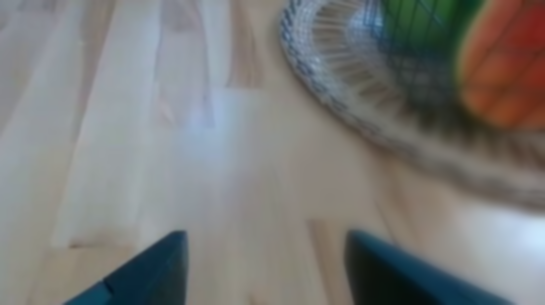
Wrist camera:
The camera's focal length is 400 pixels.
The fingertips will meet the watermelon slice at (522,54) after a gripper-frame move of 15 cm right, 5 cm up and 14 cm forward.
